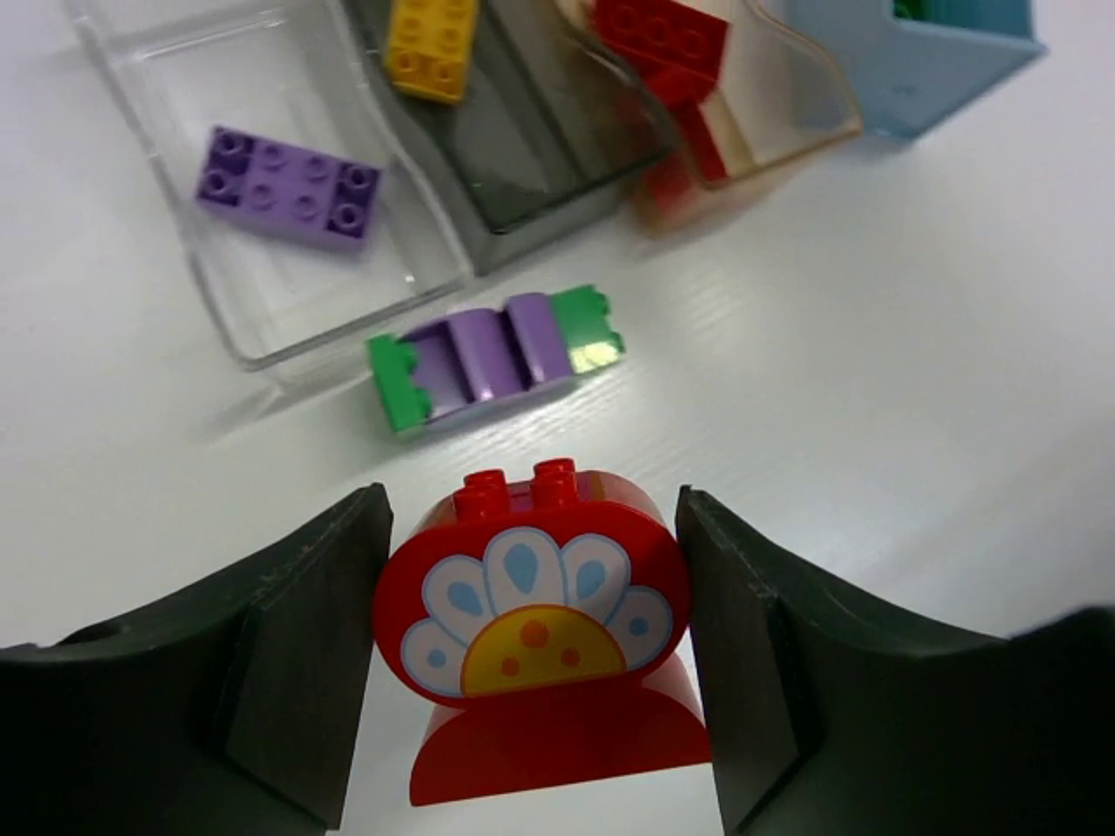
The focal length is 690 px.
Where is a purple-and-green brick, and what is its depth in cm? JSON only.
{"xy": [497, 354], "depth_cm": 23.1}
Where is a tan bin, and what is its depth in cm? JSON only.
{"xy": [776, 87], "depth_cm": 30.5}
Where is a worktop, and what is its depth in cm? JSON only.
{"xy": [871, 436], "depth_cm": 32.8}
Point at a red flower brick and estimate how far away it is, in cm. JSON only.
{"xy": [532, 636], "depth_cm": 13.0}
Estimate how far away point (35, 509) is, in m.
0.246
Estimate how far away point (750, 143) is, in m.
0.331
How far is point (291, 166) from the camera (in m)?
0.259
